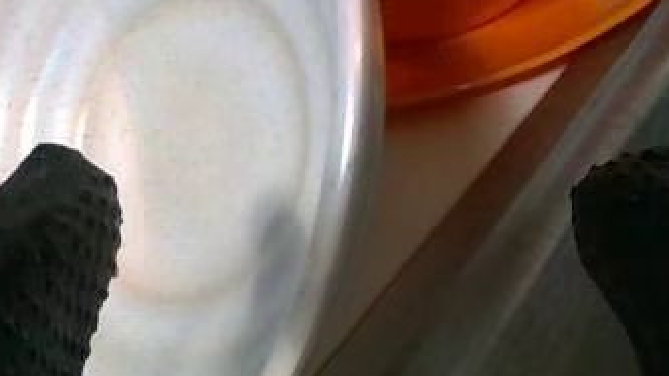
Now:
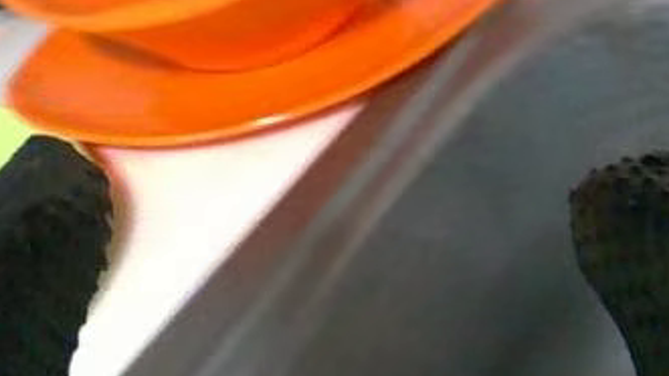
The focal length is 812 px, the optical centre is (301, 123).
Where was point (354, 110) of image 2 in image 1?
[557, 71]
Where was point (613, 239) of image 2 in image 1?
on the gripper
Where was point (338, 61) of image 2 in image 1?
[532, 27]
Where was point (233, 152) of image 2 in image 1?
[432, 118]
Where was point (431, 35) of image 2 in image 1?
out of view
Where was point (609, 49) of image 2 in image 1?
out of view
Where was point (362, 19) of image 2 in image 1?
out of view
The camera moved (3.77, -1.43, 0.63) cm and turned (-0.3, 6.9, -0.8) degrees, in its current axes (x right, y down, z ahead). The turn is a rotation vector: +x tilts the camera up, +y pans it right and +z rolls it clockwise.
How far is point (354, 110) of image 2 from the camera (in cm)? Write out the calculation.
Same point in image 1: (557, 71)
Lens distortion: small
Without the rotation = (557, 71) rotated by (0.3, -6.9, 0.8) degrees = (454, 71)
Shift in x = 454 - 354 = 100 px
Pixels from centre = 454 - 301 = 153 px
Depth = (focal length * move right - pixels from centre * move ahead) / shift = (812 * 3.77 - 153 * 0.63) / 100 = (3061.24 - 96.39) / 100 = 2964.85 / 100 = 29.6 cm
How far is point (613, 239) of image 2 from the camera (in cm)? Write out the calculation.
Same point in image 1: it moves with the camera, so can't triangulate
Estimated depth ≈ 9.4 cm
